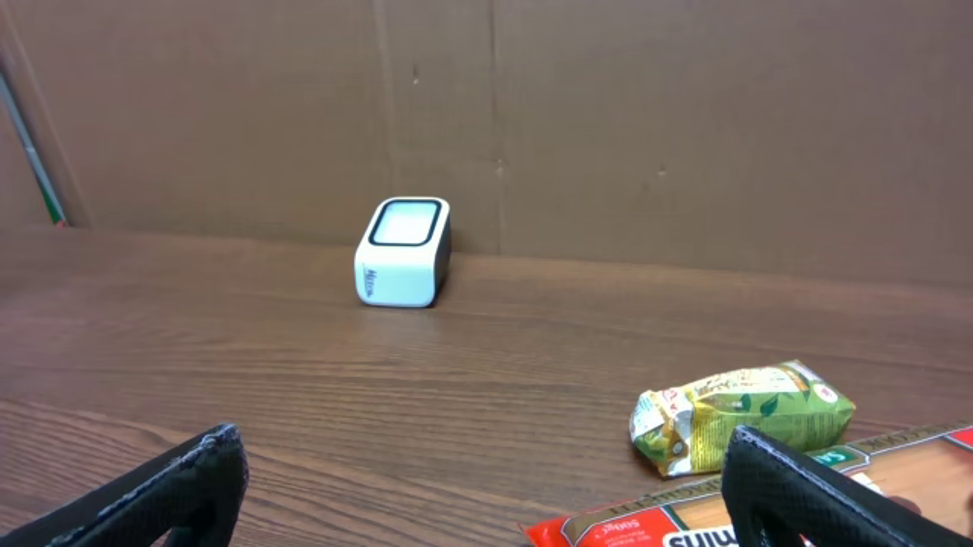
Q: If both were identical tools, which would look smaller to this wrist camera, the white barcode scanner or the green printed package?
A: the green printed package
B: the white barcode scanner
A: B
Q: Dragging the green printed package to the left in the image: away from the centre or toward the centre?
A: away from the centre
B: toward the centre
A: B
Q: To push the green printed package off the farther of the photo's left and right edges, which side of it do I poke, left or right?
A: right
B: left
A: A
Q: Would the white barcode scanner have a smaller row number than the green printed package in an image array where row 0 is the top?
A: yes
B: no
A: A
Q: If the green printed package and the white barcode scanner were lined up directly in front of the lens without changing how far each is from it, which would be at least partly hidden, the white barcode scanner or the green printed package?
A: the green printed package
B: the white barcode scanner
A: B
